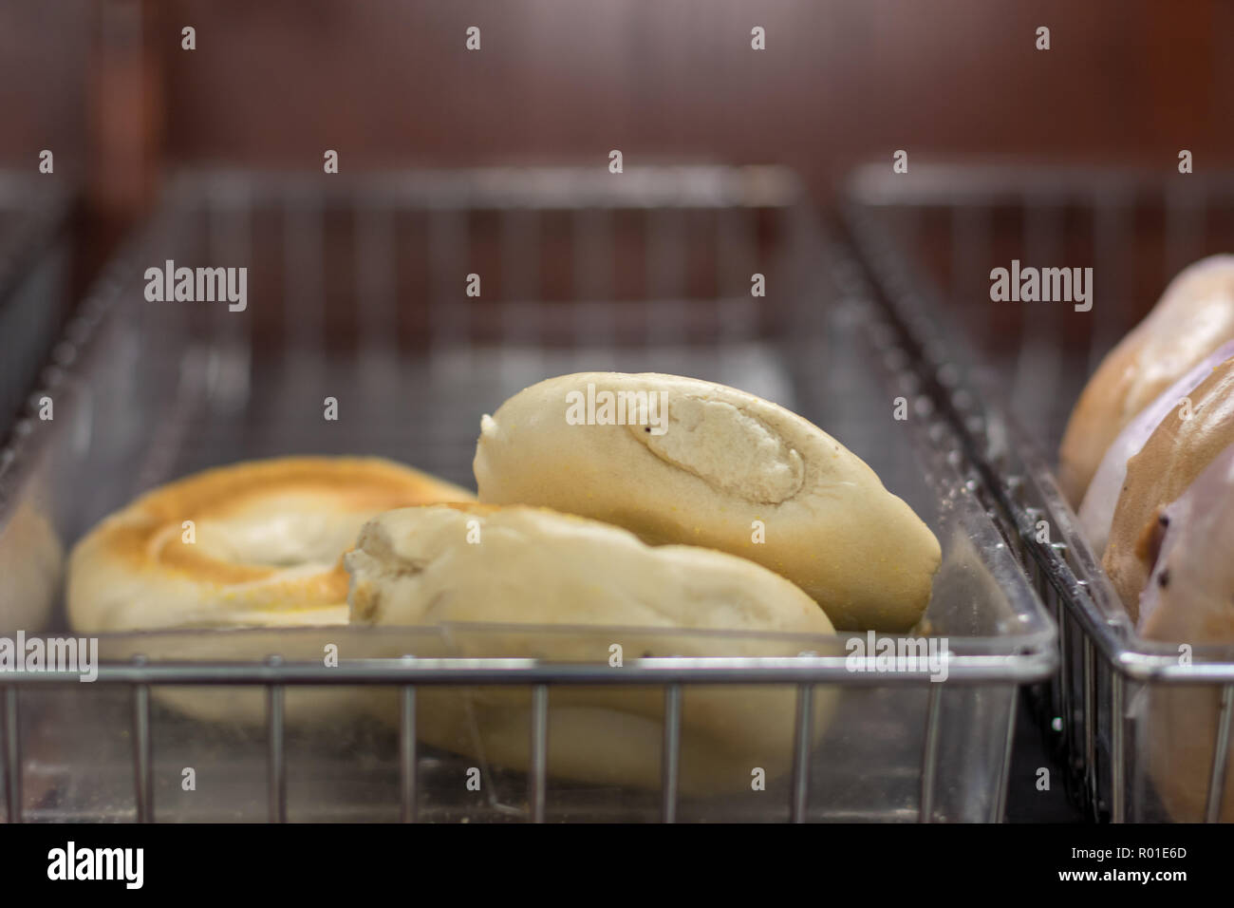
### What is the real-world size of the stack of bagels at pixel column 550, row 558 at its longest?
about 189 mm

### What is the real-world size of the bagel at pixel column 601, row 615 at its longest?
about 105 mm

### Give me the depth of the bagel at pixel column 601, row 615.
about 415 mm

